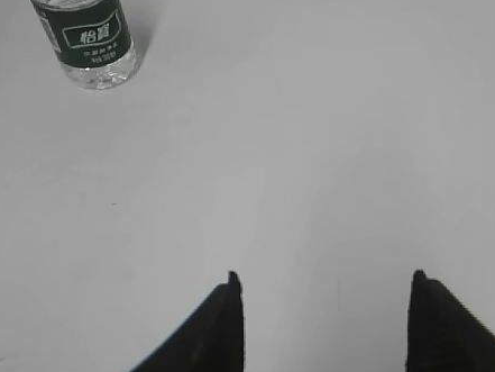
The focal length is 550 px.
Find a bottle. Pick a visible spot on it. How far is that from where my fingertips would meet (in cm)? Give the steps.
Where the fingertips would meet: at (325, 316), depth ≈ 12.1 cm
Bottle: at (81, 24), depth ≈ 39.6 cm
Forward = object depth − fingertip depth = 39.6 − 12.1 = 27.5 cm
Right of the fingertips ≈ -17.7 cm
Down from the fingertips ≈ -15.1 cm
Straight-line distance = √(forward² + right² + down²) = √(27.5² + (-17.7)² + (-15.1)²) = 36.0 cm
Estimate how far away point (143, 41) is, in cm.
49.3
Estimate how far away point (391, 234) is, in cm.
38.9
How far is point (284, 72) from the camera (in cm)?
47.9
